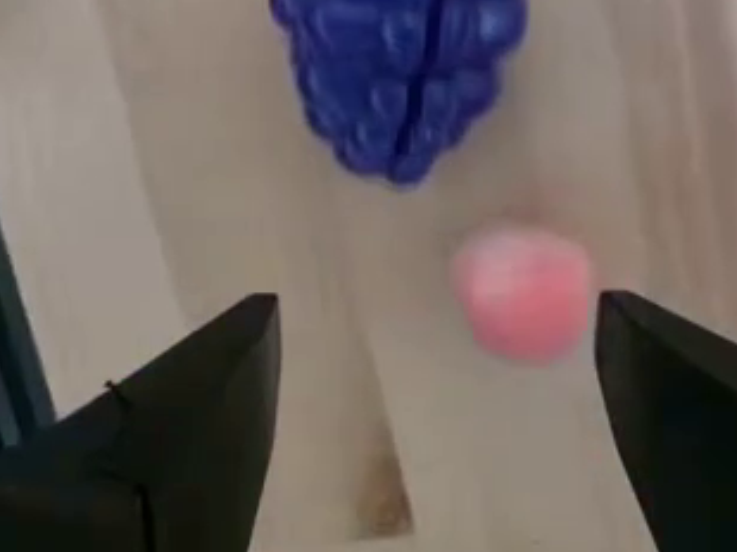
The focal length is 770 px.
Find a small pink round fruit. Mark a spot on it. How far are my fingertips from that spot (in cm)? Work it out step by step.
Where the fingertips would meet: pixel (435, 324), depth ≈ 10.9 cm
Small pink round fruit: pixel (519, 267), depth ≈ 17.7 cm
Ahead = object depth - fingertip depth = 17.7 - 10.9 = 6.8 cm
Right of the fingertips ≈ 2.6 cm
Down from the fingertips ≈ -0.1 cm
Total distance = √(ahead² + right² + down²) = √(6.8² + 2.6² + (-0.1)²) = 7.3 cm
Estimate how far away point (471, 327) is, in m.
0.18
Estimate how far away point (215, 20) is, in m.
0.18
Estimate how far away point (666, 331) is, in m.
0.09
